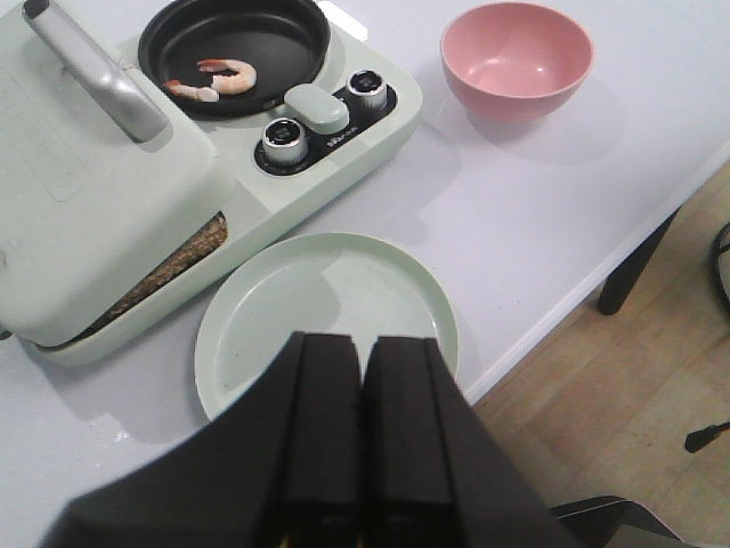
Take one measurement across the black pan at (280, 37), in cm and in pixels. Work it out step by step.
Physical size ≈ 15.8 cm
Edge pixels: (139, 58), (323, 58)
Size in pixels = 323 - 139 = 184 px
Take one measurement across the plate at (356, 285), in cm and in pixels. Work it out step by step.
Physical size ≈ 17.9 cm
Edge pixels: (197, 338), (443, 292)
Size in pixels = √((443 - 197)² + (338 - 292)²) = 250 px
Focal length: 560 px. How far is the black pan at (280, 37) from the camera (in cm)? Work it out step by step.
Depth = focal length × physical size / size in pixels = 560 × 15.8 / 184 = 48.1 cm
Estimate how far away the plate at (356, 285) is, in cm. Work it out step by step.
Depth = focal length × physical size / size in pixels = 560 × 17.9 / 250 = 40.1 cm
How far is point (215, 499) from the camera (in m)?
0.064
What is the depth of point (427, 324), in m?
0.411
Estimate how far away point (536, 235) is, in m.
0.458
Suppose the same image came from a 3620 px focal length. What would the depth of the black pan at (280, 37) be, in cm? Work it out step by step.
Depth = focal length × physical size / size in pixels = 3620 × 15.8 / 184 = 310.8 cm
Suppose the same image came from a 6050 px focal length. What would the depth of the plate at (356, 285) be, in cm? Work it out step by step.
Depth = focal length × physical size / size in pixels = 6050 × 17.9 / 250 = 433.2 cm
